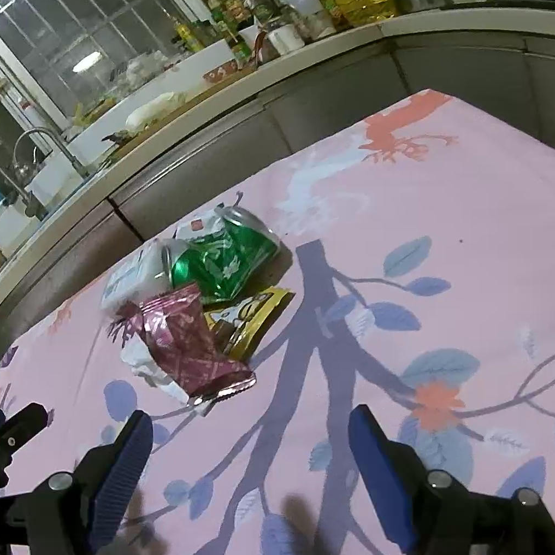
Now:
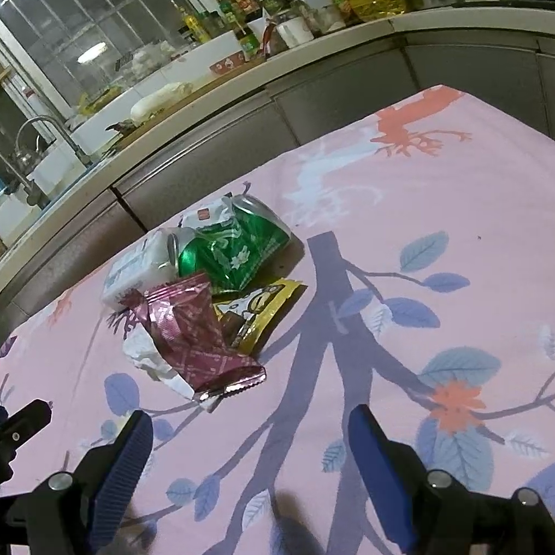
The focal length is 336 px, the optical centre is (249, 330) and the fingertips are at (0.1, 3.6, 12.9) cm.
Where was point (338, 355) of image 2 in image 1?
[324, 359]
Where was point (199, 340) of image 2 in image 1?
[191, 348]
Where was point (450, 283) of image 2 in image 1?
[432, 287]
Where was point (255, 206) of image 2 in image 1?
[244, 218]
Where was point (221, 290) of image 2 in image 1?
[213, 299]
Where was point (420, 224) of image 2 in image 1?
[405, 230]
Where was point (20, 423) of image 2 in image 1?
[17, 427]
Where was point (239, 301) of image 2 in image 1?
[230, 310]
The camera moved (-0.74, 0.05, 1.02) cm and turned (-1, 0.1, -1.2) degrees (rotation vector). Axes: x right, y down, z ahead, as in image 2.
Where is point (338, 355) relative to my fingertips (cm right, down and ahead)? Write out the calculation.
In image 1: (324, 359)
Lens distortion: too large to triangulate
Depth: about 19.3 cm
Right of the camera: about 5.3 cm
Down from the camera: about 1.5 cm
From the fingertips = (right, down, depth) - fingertips = (5.3, 1.5, 19.3) - (0.1, 3.6, 12.9) = (5.2, -2.1, 6.4) cm
If I closed now, would that point be between the fingertips? no
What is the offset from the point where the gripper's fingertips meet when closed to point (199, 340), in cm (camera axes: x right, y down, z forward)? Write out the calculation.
In image 1: (191, 348)
Lens distortion: small
Corrected for the turn = (191, 348) rotated by (1, -0.1, 1.2) degrees = (190, 341)
Parallax in x = 190 - 199 = -9 px, too small to triangulate
Depth: about 20.1 cm
Right of the camera = (x - centre x) * depth / focal length = (199 - 249) * 20.1 / 336 = -3.0 cm
Down from the camera = (y - centre y) * depth / focal length = (340 - 330) * 20.1 / 336 = 0.6 cm
From the fingertips = (right, down, depth) - fingertips = (-3.0, 0.6, 20.1) - (0.1, 3.6, 12.9) = (-3.1, -3.0, 7.2) cm
If I closed now, would that point be between the fingertips? no
